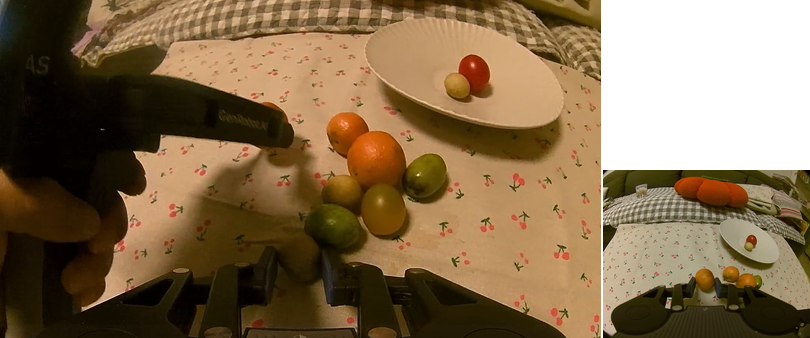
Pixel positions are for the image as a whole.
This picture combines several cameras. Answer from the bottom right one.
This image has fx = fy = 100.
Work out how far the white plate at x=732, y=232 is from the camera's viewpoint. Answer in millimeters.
That's 303 mm.

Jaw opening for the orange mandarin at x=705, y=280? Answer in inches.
My estimate is 1.2 in.

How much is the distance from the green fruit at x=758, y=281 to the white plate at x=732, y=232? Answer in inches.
About 7.2 in.

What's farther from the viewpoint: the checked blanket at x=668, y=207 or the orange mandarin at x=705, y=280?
The checked blanket.

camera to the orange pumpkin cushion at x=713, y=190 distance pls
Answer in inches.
Depth: 11.1 in.

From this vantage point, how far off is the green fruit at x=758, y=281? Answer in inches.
Its depth is about 7.3 in.

